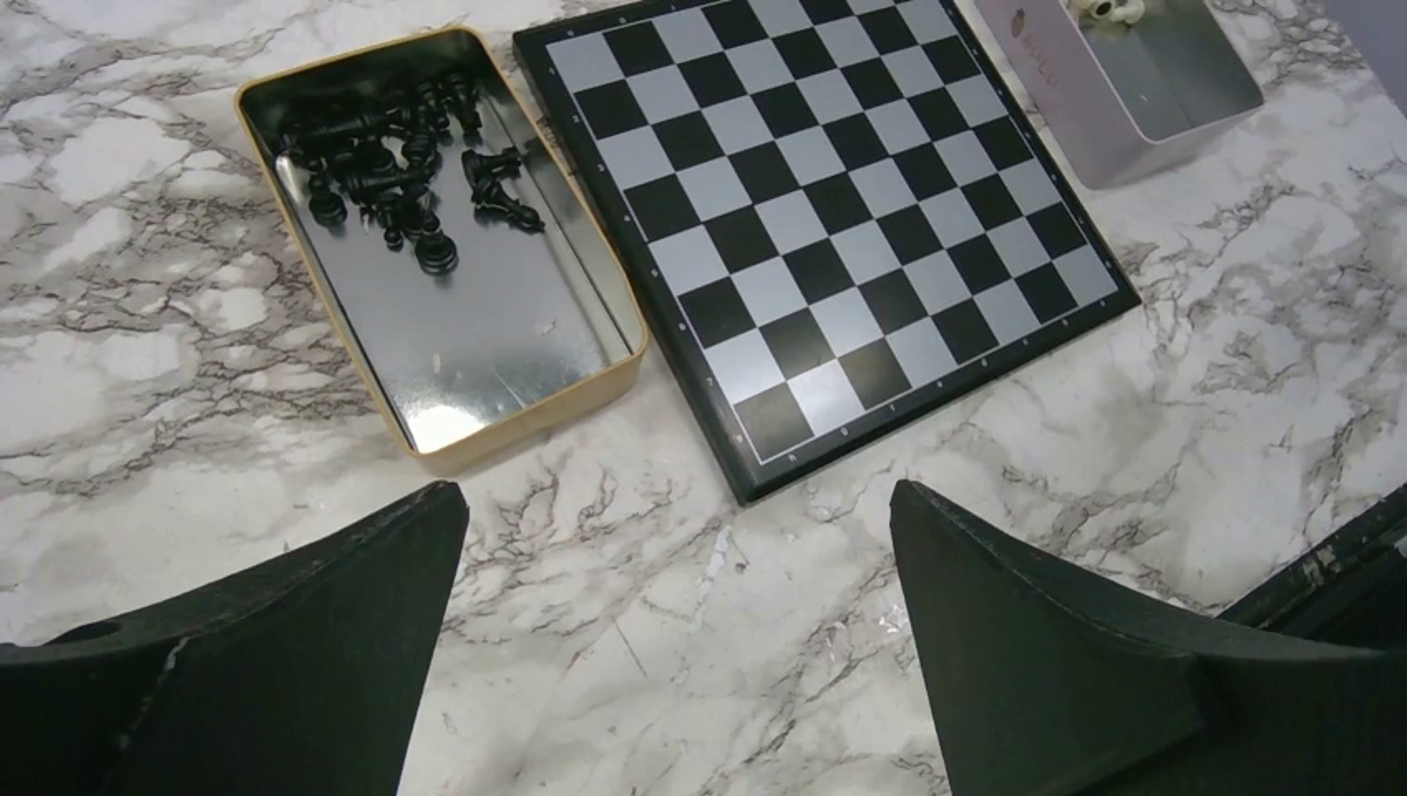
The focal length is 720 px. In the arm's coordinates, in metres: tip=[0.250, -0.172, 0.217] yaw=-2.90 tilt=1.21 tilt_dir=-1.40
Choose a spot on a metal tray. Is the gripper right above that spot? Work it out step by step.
Metal tray: at (495, 347)
Where the gripper would land: (604, 583)
Gap right in the picture ≈ -0.059 m
Gap up in the picture ≈ 0.111 m
Picture right, in the arm's axes = (cos(yaw), sin(yaw)) = (cos(-2.90), sin(-2.90)) = (-0.971, -0.239)
Picture up, in the arm's axes = (-sin(yaw), cos(yaw)) = (0.239, -0.971)
Move = gap right × picture right + gap up × picture up = -0.059 × (-0.971, -0.239) + 0.111 × (0.239, -0.971) = (0.084, -0.094) m
Goal = tip + move = (0.250, -0.172) + (0.084, -0.094) = (0.334, -0.266) m
Distance to move = √(0.084² + (-0.094)²) = 0.126 m
Lined up (within 0.02 m)? 0.126 ≥ 0.02, so no
